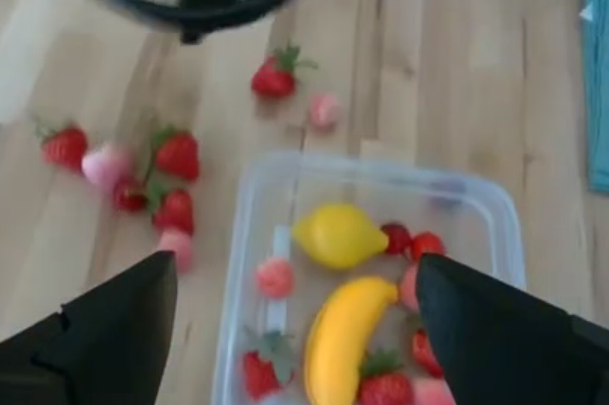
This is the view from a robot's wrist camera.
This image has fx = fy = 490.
<question>With image rows numbered from the top starting at zero, is the row number of the banana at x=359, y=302 larger than that of the lemon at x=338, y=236?</question>
<answer>yes</answer>
<question>If a printer prints this photo starting from its bottom edge, which of the banana or the lemon gets printed first?</question>
<answer>the banana</answer>
